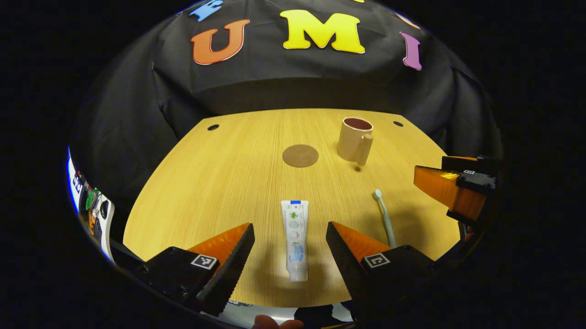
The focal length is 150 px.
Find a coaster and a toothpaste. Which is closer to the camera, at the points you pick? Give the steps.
Coaster: pixel (301, 155), depth ≈ 33.2 cm
Toothpaste: pixel (295, 239), depth ≈ 17.4 cm
Depths: 17.4 < 33.2
Answer: toothpaste
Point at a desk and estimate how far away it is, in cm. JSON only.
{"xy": [220, 173], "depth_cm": 29.6}
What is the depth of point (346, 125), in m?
0.27
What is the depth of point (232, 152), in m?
0.35
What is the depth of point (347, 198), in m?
0.24
